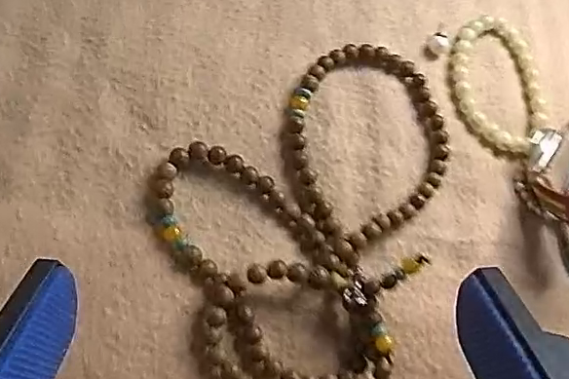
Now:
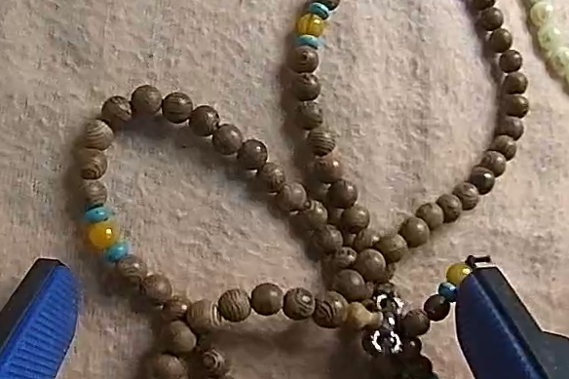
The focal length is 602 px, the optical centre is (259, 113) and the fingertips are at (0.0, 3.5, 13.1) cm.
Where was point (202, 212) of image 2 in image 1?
[233, 221]
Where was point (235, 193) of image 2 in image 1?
[254, 209]
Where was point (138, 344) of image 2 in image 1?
[195, 304]
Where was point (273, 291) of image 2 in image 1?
[281, 265]
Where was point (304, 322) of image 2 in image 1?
[301, 287]
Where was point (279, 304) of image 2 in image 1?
[285, 273]
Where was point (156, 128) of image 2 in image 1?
[203, 168]
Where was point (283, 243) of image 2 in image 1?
[285, 241]
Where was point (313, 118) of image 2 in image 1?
[302, 162]
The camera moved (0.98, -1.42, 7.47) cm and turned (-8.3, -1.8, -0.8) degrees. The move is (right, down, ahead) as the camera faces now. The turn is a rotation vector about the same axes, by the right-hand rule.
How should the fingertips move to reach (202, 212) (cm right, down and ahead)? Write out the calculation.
In image 1: (233, 221)
Lens distortion: small
Corrected for the turn = (233, 221) rotated by (8.3, 1.8, 0.8) degrees = (251, 132)
Parallax in y = 132 - 212 = -80 px
Pixels from centre = 132 - 113 = 19 px
Depth = (focal length × move down - pixels from centre × move ahead) / parallax = (602 × (-1.42) - 19 × 7.47) / (-80) = (-854.84 - 141.93) / (-80) = -996.77 / (-80) = 12.5 cm
Right of the camera = (x - centre x) × depth / focal length = (202 - 259) × 12.5 / 602 = -1.2 cm
Down from the camera = (y - centre y) × depth / focal length = (212 - 113) × 12.5 / 602 = 2.1 cm
Offset = (right, down, depth) - fingertips = (-1.2, 2.1, 12.5) - (0.0, 3.5, 13.1) = (-1.2, -1.4, -0.6) cm
If I closed now, would that point be between the fingertips? maybe
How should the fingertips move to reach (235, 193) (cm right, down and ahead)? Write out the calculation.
In image 1: (254, 209)
Lens distortion: small
Corrected for the turn = (254, 209) rotated by (8.3, 1.8, 0.8) degrees = (272, 121)
Parallax in y = 121 - 193 = -72 px
Pixels from centre = 121 - 113 = 8 px
Depth = (focal length × move down - pixels from centre × move ahead) / parallax = (602 × (-1.42) - 8 × 7.47) / (-72) = (-854.84 - 59.76) / (-72) = -914.6 / (-72) = 12.7 cm
Right of the camera = (x - centre x) × depth / focal length = (235 - 259) × 12.7 / 602 = -0.5 cm
Down from the camera = (y - centre y) × depth / focal length = (193 - 113) × 12.7 / 602 = 1.7 cm
Offset = (right, down, depth) - fingertips = (-0.5, 1.7, 12.7) - (0.0, 3.5, 13.1) = (-0.5, -1.8, -0.4) cm
If I closed now, would that point be between the fingertips? no
